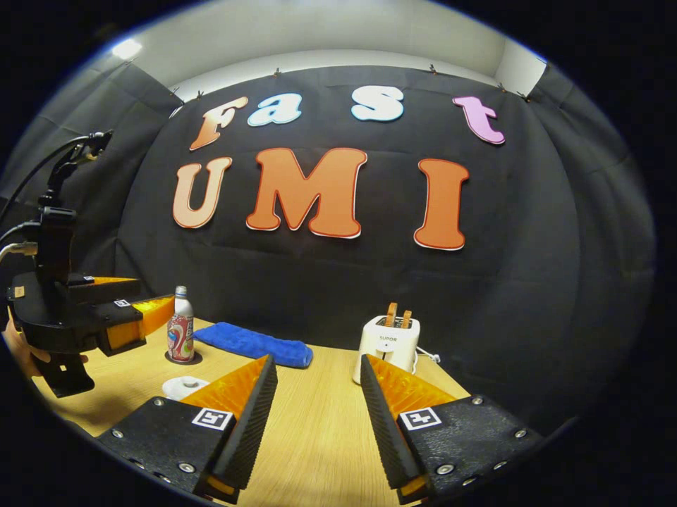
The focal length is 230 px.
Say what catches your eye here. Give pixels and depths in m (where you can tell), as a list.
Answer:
- teacup [185, 386]: 0.224 m
- wooden table [315, 437]
- dark round coaster [195, 360]: 0.426 m
- silver water bottle [181, 329]
- white toaster [388, 341]: 0.417 m
- blue towel [251, 345]: 0.591 m

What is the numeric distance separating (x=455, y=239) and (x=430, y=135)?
40.0 cm

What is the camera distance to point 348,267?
0.664 meters

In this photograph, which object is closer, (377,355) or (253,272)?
(377,355)

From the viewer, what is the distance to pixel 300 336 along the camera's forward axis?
0.704 meters

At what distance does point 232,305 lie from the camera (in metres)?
0.731

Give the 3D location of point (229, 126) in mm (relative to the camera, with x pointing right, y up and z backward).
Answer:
(-488, 683, -795)

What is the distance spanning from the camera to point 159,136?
0.909 meters

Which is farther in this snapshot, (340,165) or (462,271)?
(340,165)

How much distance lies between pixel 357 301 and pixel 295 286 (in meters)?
0.203

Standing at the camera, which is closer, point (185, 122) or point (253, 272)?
point (253, 272)

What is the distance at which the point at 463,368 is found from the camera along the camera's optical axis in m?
0.559

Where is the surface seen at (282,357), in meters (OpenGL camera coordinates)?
(-0.150, -0.327, -0.545)

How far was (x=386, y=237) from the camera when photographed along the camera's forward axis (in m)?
0.634

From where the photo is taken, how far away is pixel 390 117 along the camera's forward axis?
0.647 meters

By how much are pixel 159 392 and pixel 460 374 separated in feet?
2.712

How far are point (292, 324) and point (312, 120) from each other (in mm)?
856

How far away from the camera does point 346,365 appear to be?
57.5 cm
